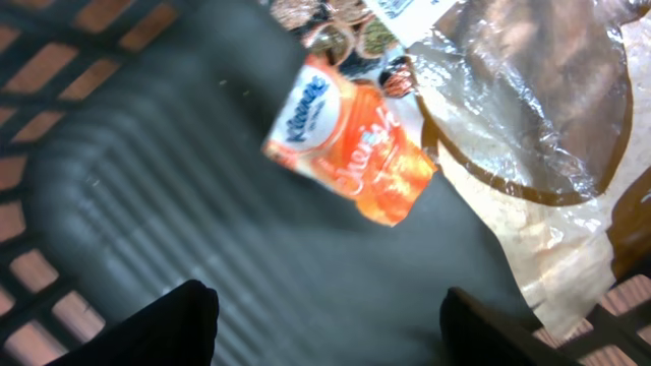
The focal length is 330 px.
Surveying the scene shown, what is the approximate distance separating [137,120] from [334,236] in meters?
0.121

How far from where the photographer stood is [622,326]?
154mm

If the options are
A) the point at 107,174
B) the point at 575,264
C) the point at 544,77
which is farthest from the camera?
the point at 107,174

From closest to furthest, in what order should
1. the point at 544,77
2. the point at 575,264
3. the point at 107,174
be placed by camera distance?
the point at 544,77 → the point at 575,264 → the point at 107,174

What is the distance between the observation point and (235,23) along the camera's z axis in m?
0.153

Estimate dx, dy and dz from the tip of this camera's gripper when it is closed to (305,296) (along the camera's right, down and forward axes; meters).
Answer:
(-0.012, 0.033, 0.101)

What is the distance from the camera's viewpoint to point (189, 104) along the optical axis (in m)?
0.170

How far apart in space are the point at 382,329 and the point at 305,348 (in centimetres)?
4.9

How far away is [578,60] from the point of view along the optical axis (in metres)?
0.125

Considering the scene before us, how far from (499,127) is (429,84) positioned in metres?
0.036

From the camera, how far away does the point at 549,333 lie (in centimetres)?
16.9

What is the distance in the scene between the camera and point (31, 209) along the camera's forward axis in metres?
0.170

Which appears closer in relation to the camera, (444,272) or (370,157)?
(370,157)

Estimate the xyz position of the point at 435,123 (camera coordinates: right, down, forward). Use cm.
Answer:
(4.6, -2.6, 14.0)

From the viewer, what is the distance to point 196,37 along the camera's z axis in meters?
0.153

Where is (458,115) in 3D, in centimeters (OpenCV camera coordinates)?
(5.5, -2.9, 13.7)

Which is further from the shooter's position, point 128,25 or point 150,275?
point 150,275

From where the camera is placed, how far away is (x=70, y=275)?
0.182 metres

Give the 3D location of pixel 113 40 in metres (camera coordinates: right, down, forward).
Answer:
(-0.084, -0.057, 0.129)

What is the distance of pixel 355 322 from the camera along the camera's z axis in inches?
7.84

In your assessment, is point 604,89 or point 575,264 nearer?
point 604,89

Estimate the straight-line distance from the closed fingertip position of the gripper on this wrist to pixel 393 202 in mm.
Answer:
75

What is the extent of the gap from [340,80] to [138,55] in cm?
9.0

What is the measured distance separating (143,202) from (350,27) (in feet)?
0.475

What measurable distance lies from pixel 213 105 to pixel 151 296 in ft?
0.399

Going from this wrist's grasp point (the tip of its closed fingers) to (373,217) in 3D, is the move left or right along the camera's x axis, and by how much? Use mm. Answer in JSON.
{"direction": "right", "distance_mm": 24}

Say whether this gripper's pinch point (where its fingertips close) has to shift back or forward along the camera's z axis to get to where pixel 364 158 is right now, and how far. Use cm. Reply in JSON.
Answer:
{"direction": "forward", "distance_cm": 5.5}
